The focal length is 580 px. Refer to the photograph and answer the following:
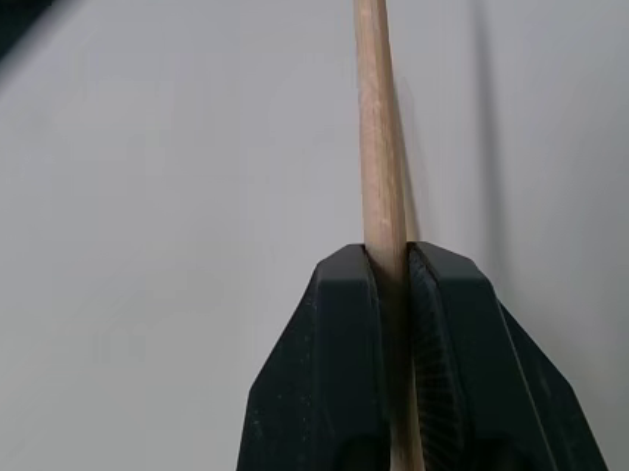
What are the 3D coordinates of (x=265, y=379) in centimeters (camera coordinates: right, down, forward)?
(-0.5, 1.6, 6.6)

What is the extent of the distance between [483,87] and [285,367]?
0.19 metres

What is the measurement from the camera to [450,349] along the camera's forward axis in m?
0.07

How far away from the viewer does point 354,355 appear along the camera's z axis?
0.07 metres

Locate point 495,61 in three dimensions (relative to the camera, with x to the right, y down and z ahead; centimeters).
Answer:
(7.4, -7.2, 23.4)

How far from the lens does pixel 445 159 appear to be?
209 millimetres

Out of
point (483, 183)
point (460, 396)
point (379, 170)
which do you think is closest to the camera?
point (460, 396)

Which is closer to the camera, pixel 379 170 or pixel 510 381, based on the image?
pixel 510 381

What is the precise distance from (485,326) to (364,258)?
0.02 m

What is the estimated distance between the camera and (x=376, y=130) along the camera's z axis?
9.9 cm

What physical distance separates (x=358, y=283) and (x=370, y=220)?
0.02 m

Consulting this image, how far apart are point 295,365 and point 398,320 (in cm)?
2.5

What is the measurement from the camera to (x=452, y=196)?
0.20 metres

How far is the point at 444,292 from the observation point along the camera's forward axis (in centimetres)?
7.3

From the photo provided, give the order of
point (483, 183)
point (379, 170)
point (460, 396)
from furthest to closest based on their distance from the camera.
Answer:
point (483, 183) → point (379, 170) → point (460, 396)

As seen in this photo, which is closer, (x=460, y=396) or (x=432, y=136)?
(x=460, y=396)

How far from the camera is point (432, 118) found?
0.22 meters

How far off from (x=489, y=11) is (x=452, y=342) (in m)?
0.23

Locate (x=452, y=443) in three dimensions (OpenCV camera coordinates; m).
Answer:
(0.015, 0.022, 0.062)

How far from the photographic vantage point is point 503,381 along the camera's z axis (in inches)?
2.46

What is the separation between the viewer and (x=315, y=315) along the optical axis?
0.07 meters
